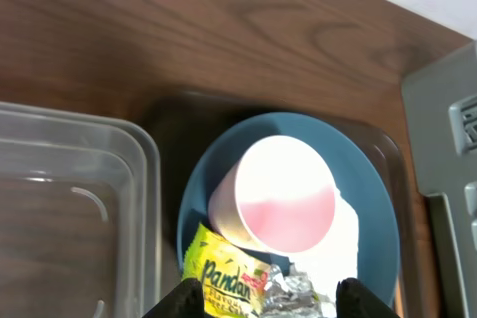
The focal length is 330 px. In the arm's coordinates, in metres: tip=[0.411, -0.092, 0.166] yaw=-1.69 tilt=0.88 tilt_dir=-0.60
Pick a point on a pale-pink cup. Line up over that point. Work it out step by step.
Pale-pink cup: pixel (266, 226)
Going straight down, the gripper lands at: (156, 283)
Error right in the image ≈ 0.045 m
Error up in the image ≈ 0.035 m
Image right, in the arm's axes = (cos(yaw), sin(yaw)) = (cos(-1.69), sin(-1.69)) = (-0.119, -0.993)
Image up, in the arm's axes = (-sin(yaw), cos(yaw)) = (0.993, -0.119)
Move = error right × image right + error up × image up = 0.045 × (-0.119, -0.993) + 0.035 × (0.993, -0.119) = (0.029, -0.049) m
Target = tip + move = (0.411, -0.092) + (0.029, -0.049) = (0.440, -0.141) m
Length of the move = √(0.029² + (-0.049)²) = 0.057 m
Lined up before the move (within 0.02 m)? 0.057 ≥ 0.02, so no
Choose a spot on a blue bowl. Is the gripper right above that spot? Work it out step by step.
Blue bowl: pixel (360, 184)
Going straight down, the gripper lands at: (156, 283)
Error right in the image ≈ 0.170 m
Error up in the image ≈ 0.092 m
Image right, in the arm's axes = (cos(yaw), sin(yaw)) = (cos(-1.69), sin(-1.69)) = (-0.119, -0.993)
Image up, in the arm's axes = (-sin(yaw), cos(yaw)) = (0.993, -0.119)
Move = error right × image right + error up × image up = 0.170 × (-0.119, -0.993) + 0.092 × (0.993, -0.119) = (0.071, -0.180) m
Target = tip + move = (0.411, -0.092) + (0.071, -0.180) = (0.482, -0.272) m
Length of the move = √(0.071² + (-0.180)²) = 0.193 m
Lined up (within 0.02 m)? 0.193 ≥ 0.02, so no
